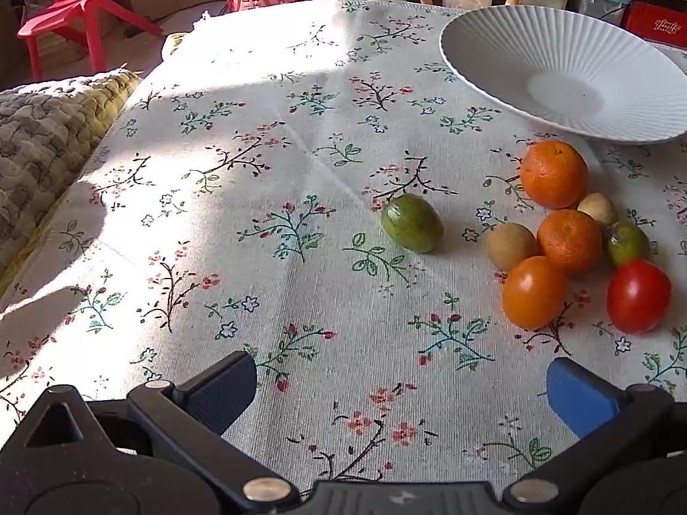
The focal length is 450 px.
What gripper opening do I need for the green fruit at pixel x=410, y=221 in cm? Number only.
3.3
To grasp the orange tomato at pixel x=535, y=287, what opening width is needed in cm? Number only.
3.4
Which is farther away in this picture, the green fruit at pixel x=410, y=221 or the red tomato at pixel x=640, y=289?
green fruit
Estimate how far from the lens the white ribbed plate is. In cm, please. Number only.
35.7
